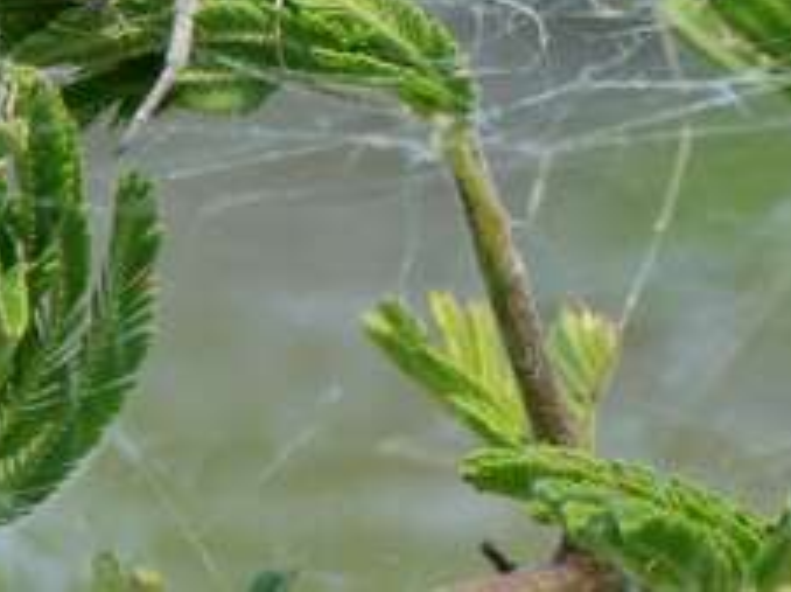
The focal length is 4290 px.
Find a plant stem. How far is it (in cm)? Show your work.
Position in the image: (509, 285)
Opposite edges: (453, 120), (558, 443)
Apparent size = sqrt((558 - 453)^2 + (443 - 120)^2) = 340 px
True size ≈ 1.3 cm
Depth = focal length * true size / apparent size = 4290 * 1.3 / 340 = 16.4 cm
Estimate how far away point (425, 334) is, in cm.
17.0
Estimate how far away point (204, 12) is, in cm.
16.4
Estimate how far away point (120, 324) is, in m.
0.152
